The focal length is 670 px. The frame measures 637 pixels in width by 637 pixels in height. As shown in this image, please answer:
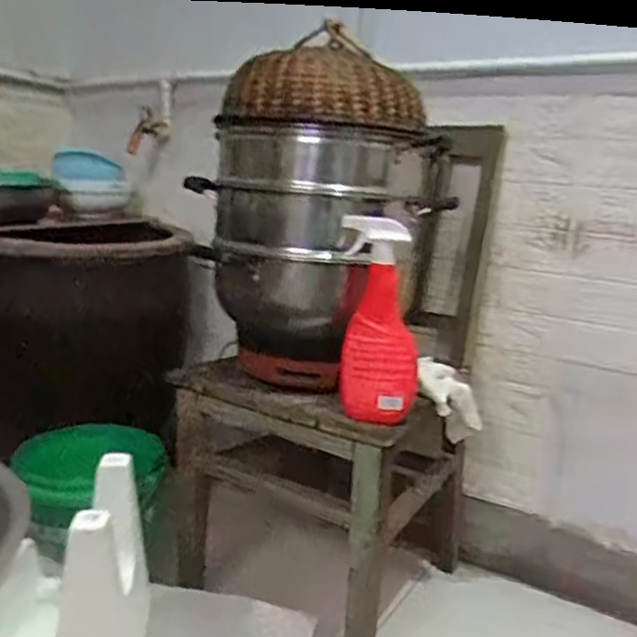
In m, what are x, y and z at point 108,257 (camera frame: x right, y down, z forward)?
(-0.396, -0.115, 1.261)

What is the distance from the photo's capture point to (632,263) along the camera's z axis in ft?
3.655

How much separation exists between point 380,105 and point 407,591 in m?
0.855

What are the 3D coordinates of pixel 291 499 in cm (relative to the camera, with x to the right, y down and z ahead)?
(-4.1, 27.7, 102.1)

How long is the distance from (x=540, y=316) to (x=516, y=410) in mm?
183

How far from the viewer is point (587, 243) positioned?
3.700 feet

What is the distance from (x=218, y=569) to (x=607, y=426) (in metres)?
0.726

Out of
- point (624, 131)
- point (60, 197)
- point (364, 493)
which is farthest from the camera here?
point (60, 197)

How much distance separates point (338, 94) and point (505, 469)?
2.669 feet

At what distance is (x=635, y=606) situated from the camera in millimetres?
1189

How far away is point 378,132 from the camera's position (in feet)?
2.751

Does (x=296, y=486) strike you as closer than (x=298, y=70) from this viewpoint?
No

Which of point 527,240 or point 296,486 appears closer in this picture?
point 296,486

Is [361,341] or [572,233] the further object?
[572,233]

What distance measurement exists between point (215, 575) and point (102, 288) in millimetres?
585

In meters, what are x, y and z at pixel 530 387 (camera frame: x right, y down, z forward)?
(0.387, 0.127, 1.222)

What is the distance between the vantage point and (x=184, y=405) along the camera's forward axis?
3.554 feet

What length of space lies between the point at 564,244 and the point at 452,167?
242 millimetres

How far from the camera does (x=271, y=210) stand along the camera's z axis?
94.6cm

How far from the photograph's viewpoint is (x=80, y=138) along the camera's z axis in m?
1.545

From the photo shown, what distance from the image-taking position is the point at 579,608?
123.0 cm

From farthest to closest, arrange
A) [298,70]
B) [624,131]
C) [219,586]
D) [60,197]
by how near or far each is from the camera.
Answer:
[60,197] > [219,586] > [624,131] > [298,70]

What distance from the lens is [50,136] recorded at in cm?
157.0
